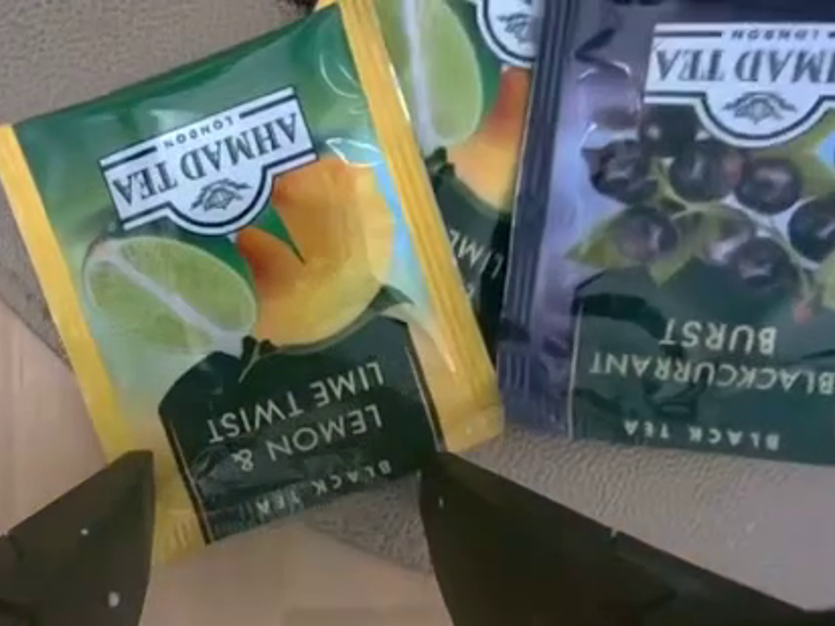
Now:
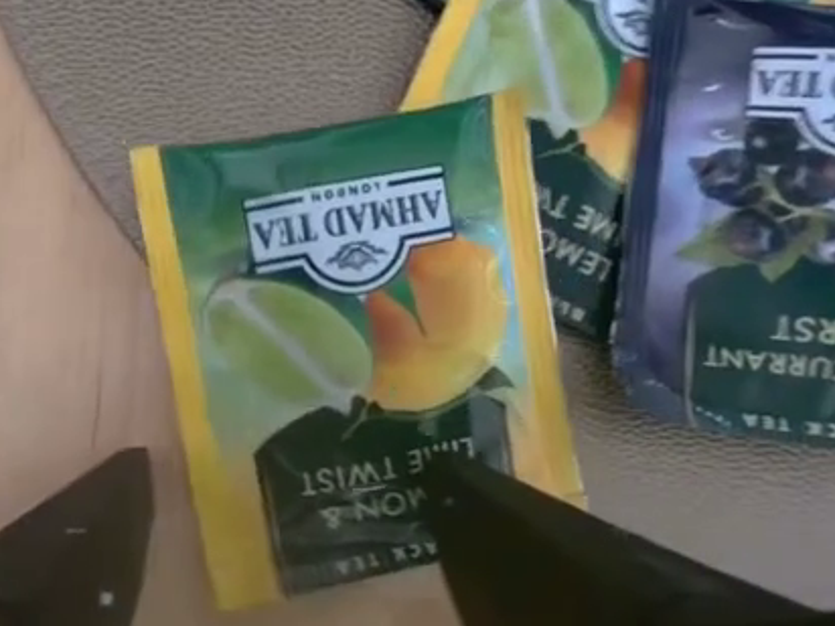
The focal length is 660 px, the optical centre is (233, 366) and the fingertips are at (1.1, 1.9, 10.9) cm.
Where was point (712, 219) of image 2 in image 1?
[602, 218]
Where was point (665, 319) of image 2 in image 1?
[552, 325]
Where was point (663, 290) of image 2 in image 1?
[551, 295]
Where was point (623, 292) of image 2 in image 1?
[509, 298]
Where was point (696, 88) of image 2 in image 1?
[590, 73]
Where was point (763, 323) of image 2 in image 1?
[649, 327]
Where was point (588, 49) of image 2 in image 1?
[464, 53]
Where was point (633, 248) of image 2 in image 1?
[521, 253]
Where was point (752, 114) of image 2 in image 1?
[649, 101]
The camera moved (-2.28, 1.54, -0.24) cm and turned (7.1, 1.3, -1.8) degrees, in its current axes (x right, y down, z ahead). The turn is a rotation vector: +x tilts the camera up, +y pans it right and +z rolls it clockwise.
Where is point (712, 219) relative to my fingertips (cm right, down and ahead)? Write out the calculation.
In image 1: (602, 218)
Lens distortion: small
Corrected for the turn = (602, 218) rotated by (-7.1, -1.3, 1.8) degrees = (579, 314)
Shift in x = 579 - 712 = -133 px
Pixels from centre = 579 - 233 = 346 px
Depth = (focal length * move right - pixels from centre * move ahead) / shift = (660 * (-2.28) - 346 * (-0.24)) / (-133) = (-1504.8 - (-83.04)) / (-133) = -1421.76 / (-133) = 10.7 cm
Right of the camera = (x - centre x) * depth / focal length = (712 - 233) * 10.7 / 660 = 7.8 cm
Down from the camera = (y - centre y) * depth / focal length = (219 - 366) * 10.7 / 660 = -2.4 cm
Offset = (right, down, depth) - fingertips = (7.8, -2.4, 10.7) - (1.1, 1.9, 10.9) = (6.7, -4.3, -0.2) cm
Between the fingers? no
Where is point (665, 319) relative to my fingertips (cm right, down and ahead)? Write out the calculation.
In image 1: (552, 325)
Lens distortion: small
Corrected for the turn = (552, 325) rotated by (-7.1, -1.3, 1.8) degrees = (534, 417)
Shift in x = 534 - 665 = -131 px
Pixels from centre = 534 - 233 = 301 px
Depth = (focal length * move right - pixels from centre * move ahead) / shift = (660 * (-2.28) - 301 * (-0.24)) / (-131) = (-1504.8 - (-72.24)) / (-131) = -1432.56 / (-131) = 10.9 cm
Right of the camera = (x - centre x) * depth / focal length = (665 - 233) * 10.9 / 660 = 7.1 cm
Down from the camera = (y - centre y) * depth / focal length = (319 - 366) * 10.9 / 660 = -0.8 cm
Offset = (right, down, depth) - fingertips = (7.1, -0.8, 10.9) - (1.1, 1.9, 10.9) = (6.0, -2.7, 0.0) cm
Between the fingers? no
